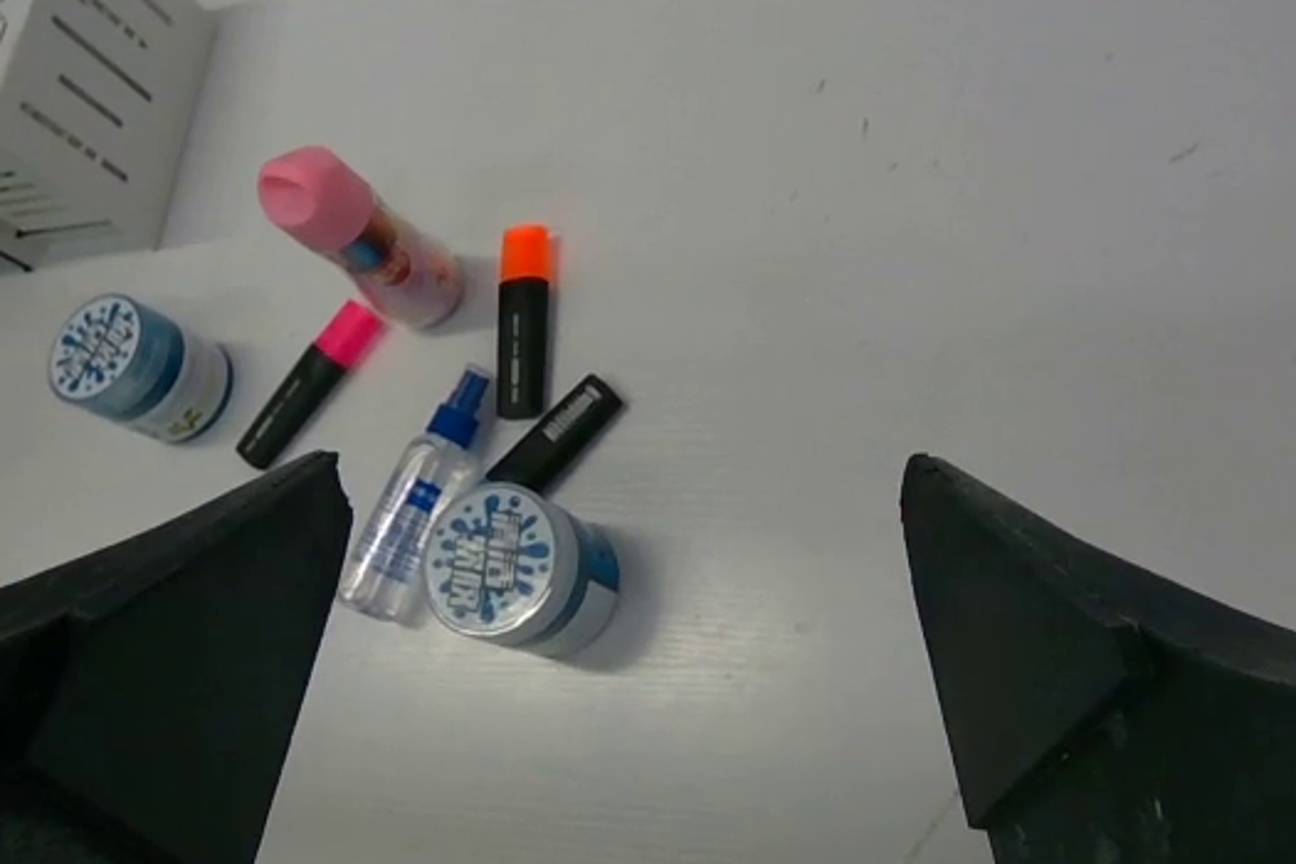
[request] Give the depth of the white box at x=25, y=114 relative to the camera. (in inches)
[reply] approximately 21.3 in
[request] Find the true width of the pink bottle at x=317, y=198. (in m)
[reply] approximately 0.036 m
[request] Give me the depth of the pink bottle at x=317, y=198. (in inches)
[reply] approximately 16.7 in
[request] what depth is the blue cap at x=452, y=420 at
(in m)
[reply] approximately 0.480 m
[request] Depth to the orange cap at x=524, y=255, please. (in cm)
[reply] approximately 51.4 cm
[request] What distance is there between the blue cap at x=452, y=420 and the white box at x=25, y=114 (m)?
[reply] approximately 0.312 m
